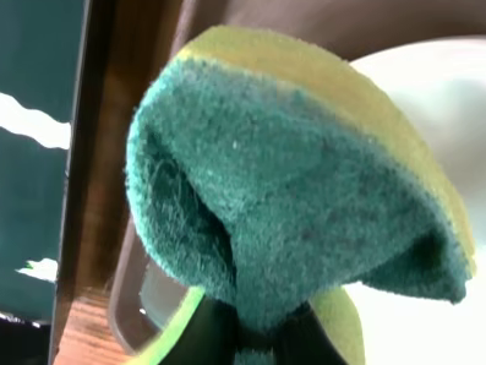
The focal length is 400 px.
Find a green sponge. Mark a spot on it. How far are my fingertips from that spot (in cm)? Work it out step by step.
Where the fingertips would meet: at (254, 286), depth: about 9.5 cm
Green sponge: at (296, 200), depth: about 6.8 cm
Ahead = object depth - fingertip depth = 6.8 - 9.5 = -2.7 cm
Right of the fingertips: about 0.8 cm
Down from the fingertips: about -2.4 cm
Distance = sqrt(ahead^2 + right^2 + down^2) = sqrt((-2.7)^2 + 0.8^2 + (-2.4)^2) = 3.7 cm
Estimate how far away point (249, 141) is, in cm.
6.5
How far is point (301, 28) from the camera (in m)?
0.144
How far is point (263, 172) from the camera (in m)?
0.067
